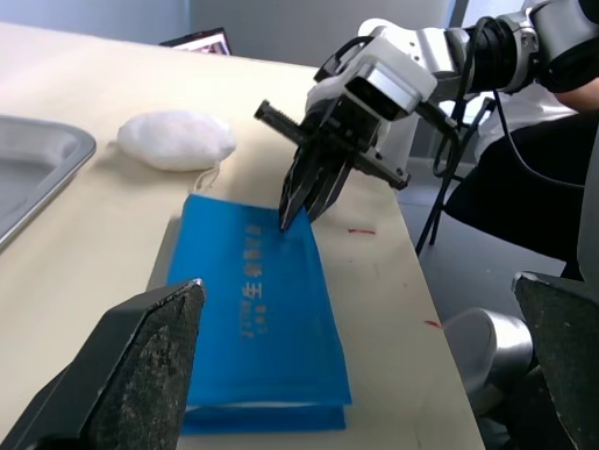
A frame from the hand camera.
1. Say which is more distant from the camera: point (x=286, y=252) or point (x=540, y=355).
In terms of distance to the camera, between point (x=286, y=252) and point (x=540, y=355) the larger belongs to point (x=286, y=252).
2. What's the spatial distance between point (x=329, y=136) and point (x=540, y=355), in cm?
The segment joining point (x=329, y=136) and point (x=540, y=355) has a length of 22.6 cm.
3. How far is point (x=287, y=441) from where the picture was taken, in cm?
The distance between the lens and point (x=287, y=441) is 18.4 cm.
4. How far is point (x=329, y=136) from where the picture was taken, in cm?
The camera sees point (x=329, y=136) at a depth of 29.9 cm.
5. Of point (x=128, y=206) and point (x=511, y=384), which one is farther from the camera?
Seen from the camera, of point (x=511, y=384) and point (x=128, y=206) the further one is point (x=511, y=384).
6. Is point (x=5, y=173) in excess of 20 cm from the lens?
Yes.
